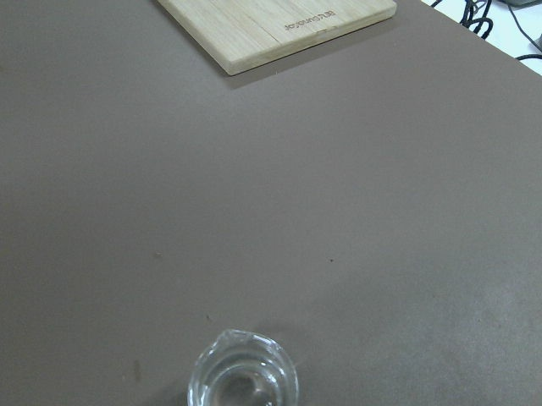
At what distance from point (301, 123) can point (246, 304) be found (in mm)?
186

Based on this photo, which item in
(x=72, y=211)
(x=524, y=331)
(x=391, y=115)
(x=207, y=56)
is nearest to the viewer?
(x=524, y=331)

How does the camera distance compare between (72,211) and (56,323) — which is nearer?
(56,323)

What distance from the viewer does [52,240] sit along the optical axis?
0.284 meters

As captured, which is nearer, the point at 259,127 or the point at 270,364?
the point at 270,364

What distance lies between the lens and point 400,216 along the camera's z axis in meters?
0.313

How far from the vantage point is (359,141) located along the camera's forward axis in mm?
360

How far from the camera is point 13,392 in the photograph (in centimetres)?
22.5

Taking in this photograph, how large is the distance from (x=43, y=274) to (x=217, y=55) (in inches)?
10.52

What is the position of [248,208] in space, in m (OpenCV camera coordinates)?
(-0.019, 0.005, 0.310)

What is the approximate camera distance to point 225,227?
29.9 cm

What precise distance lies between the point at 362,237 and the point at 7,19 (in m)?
0.471

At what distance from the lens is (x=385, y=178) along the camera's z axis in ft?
1.103

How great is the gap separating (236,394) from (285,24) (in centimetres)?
37.8

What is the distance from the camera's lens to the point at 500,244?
0.992 feet

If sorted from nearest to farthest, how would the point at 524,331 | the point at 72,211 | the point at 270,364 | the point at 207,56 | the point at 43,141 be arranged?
1. the point at 270,364
2. the point at 524,331
3. the point at 72,211
4. the point at 43,141
5. the point at 207,56

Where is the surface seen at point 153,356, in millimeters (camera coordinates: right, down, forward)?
(-73, 95, 241)

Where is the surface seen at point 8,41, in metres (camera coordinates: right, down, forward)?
(-0.287, -0.175, 0.424)

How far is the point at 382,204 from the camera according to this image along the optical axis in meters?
0.319

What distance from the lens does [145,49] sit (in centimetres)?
42.7

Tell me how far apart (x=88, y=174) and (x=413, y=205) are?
26.8cm

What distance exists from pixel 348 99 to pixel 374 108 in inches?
1.10

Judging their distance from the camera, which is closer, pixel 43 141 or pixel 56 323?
pixel 56 323
